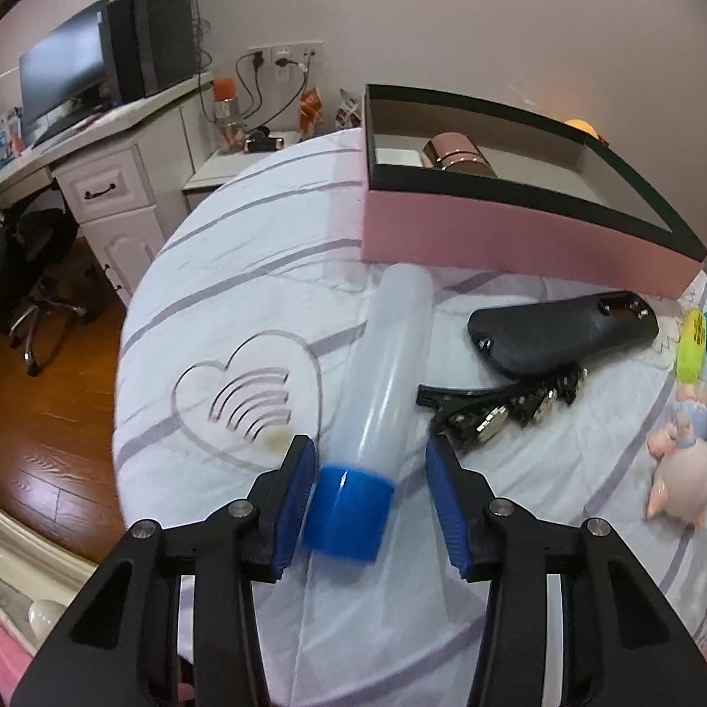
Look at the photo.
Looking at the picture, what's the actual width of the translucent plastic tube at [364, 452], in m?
0.026
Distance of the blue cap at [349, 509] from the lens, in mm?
90
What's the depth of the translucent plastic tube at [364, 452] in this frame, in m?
0.102
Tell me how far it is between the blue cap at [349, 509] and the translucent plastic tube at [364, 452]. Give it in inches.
0.8
